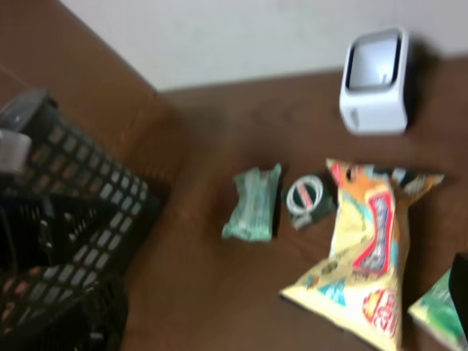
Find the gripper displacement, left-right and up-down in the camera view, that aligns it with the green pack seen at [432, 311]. Go 13.2 cm to the right and 15.0 cm down.
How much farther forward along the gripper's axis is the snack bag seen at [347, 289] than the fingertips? Estimated 15.3 cm.
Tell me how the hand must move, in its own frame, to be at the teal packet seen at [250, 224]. The fingertips will meet the teal packet seen at [250, 224] after a gripper-frame move of 4.3 cm to the left, 18.0 cm down and 30.6 cm forward.
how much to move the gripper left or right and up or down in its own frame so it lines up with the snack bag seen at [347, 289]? The sideways and vertical offset from the gripper's axis to the snack bag seen at [347, 289] is 6.3 cm to the right and 15.0 cm down.
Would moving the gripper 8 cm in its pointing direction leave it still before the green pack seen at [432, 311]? Yes.
